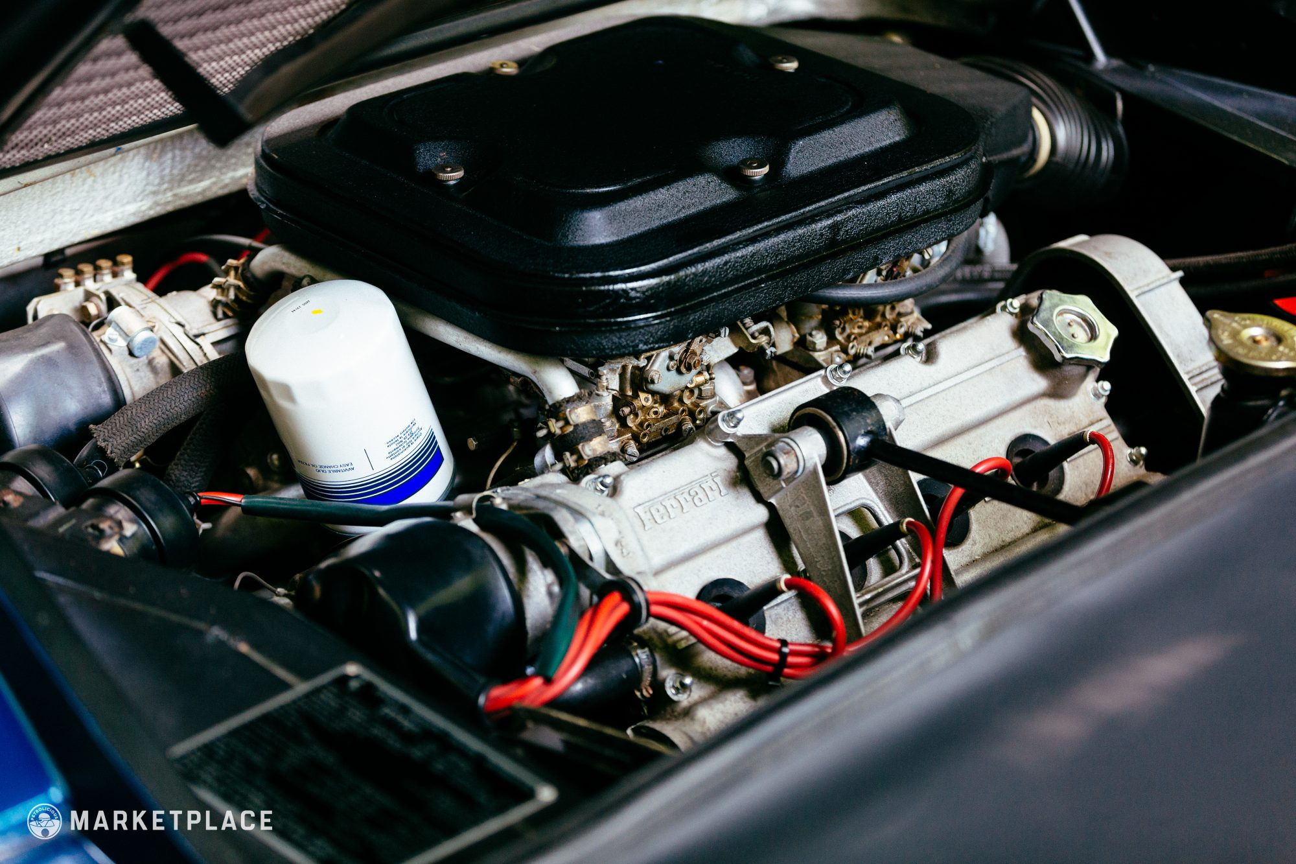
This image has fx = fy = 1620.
[request] Is the white oil filter located at <347, 396> more than 4 cm in width?
[reply] Yep.
[request] The white oil filter located at <347, 396> is how far from the black plastic cap located at <154, 513>?
[reply] Around 11.9 cm.
[request] how long the black air cleaner cover located at <626, 185> in real life
[reply] It measures roughly 41.9 cm.
[request] I'd like to know which is nearer the camera: the white oil filter located at <347, 396> or the black rubber hose located at <903, 283>.
[reply] That would be the white oil filter.
[request] How far apart, point to point, are the black air cleaner cover located at <626, 185> and the black rubber hose located at <903, 283>?
[reply] Best guess: 21.5 cm.
